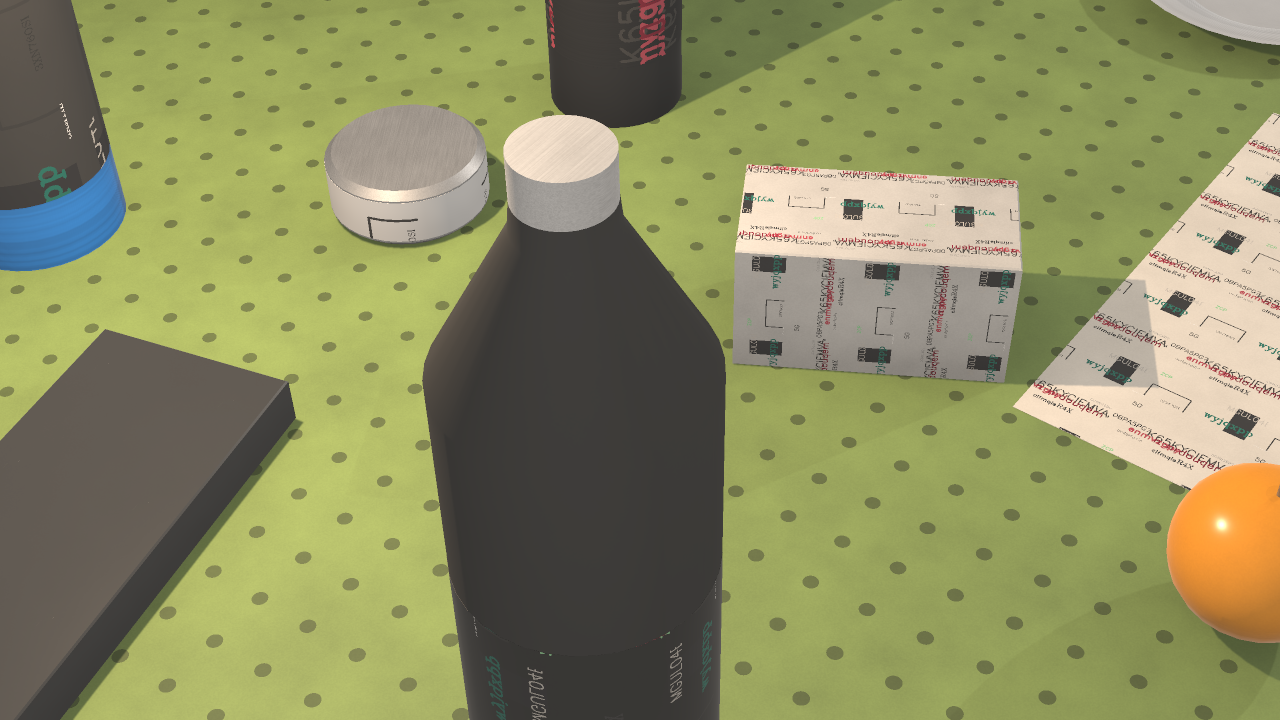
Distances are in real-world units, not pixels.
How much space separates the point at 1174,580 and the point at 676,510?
0.30 meters

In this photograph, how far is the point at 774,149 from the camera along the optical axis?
98.3cm

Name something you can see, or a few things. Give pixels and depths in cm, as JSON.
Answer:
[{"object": "bottle", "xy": [579, 455], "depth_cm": 48.0}, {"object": "can", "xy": [407, 174], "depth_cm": 91.4}]

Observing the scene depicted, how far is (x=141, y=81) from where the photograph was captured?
1044 millimetres

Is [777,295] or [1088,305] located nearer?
[777,295]

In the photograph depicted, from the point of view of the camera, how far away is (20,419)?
0.80 meters

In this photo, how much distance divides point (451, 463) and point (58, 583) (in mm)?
300

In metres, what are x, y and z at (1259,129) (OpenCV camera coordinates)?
(0.345, -0.129, 0.988)

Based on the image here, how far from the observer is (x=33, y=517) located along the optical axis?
75.6 cm

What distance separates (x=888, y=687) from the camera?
28.08 inches

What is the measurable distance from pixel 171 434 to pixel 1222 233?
538mm

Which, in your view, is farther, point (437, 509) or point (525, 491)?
point (437, 509)

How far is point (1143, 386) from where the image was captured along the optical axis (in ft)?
2.75

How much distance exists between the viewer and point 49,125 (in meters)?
0.87

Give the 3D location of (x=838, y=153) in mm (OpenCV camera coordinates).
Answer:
(110, -114, 979)

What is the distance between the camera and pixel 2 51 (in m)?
0.83

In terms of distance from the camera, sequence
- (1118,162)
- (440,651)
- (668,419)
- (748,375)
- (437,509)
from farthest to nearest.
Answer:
(1118,162), (748,375), (437,509), (440,651), (668,419)

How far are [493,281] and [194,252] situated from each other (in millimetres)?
488
